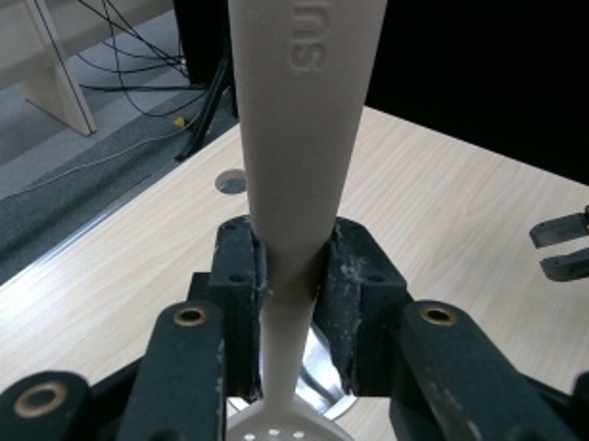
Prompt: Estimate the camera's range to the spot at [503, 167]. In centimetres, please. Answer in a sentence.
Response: The spot at [503, 167] sits about 56.7 cm away.

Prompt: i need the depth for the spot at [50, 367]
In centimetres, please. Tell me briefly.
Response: 37.3 cm or so.

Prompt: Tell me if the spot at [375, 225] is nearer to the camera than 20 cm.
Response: Nope.

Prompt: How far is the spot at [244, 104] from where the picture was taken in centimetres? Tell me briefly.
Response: Approximately 7.0 cm.

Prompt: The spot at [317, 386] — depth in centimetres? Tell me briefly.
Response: Approximately 36.8 cm.

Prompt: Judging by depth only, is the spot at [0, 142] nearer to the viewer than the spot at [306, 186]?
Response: Nope.

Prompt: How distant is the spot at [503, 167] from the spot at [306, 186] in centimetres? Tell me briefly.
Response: About 55.9 cm apart.

